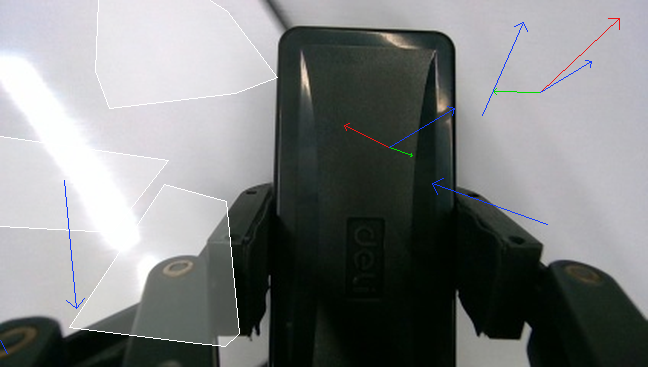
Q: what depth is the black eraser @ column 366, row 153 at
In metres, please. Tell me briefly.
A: About 0.079 meters.
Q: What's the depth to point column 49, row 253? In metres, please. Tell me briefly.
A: Roughly 0.103 meters from the viewpoint.
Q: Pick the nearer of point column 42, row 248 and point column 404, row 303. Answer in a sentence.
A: Point column 404, row 303 sits closer.
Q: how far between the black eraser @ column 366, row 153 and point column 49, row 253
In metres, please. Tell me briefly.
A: Just about 0.103 meters.
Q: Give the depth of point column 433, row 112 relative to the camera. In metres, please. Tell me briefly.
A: Estimated at 0.079 meters.
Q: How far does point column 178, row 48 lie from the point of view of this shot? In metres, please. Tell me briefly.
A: Estimated at 0.112 meters.
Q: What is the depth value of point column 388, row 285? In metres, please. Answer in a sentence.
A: The camera is 0.076 meters from point column 388, row 285.
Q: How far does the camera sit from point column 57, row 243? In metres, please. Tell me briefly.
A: Looks like 0.104 meters.
